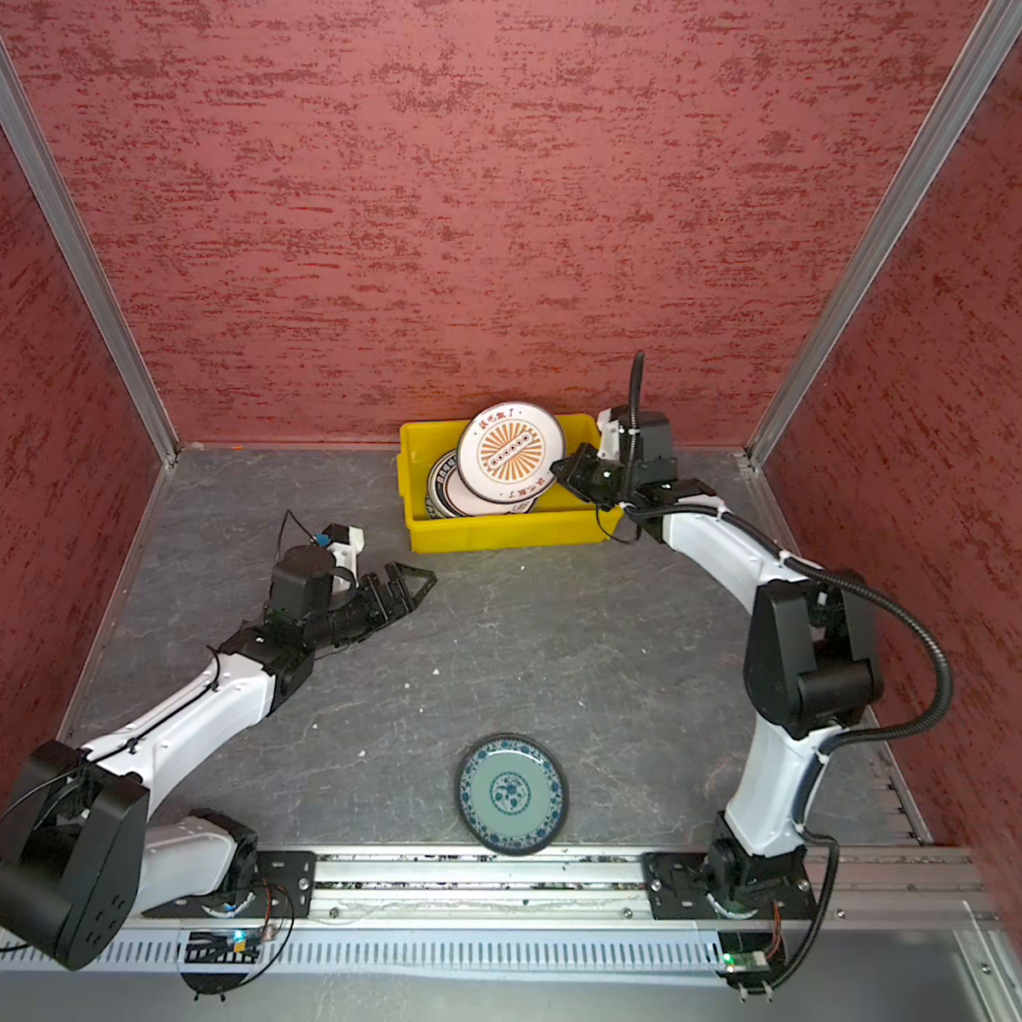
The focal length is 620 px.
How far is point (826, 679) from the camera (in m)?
0.522
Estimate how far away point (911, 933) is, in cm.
77.3
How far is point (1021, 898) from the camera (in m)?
0.709
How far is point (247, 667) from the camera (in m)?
0.601
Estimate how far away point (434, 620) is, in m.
0.997
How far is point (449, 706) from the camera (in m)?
0.906
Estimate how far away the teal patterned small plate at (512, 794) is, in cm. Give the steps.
Physical span ≈ 14.7 cm
Edges: (457, 794), (568, 794)
Apparent span = 568 − 457 = 111 px
Distance = focal length × physical span / apparent span = 620 × 14.7 / 111 = 82.1 cm
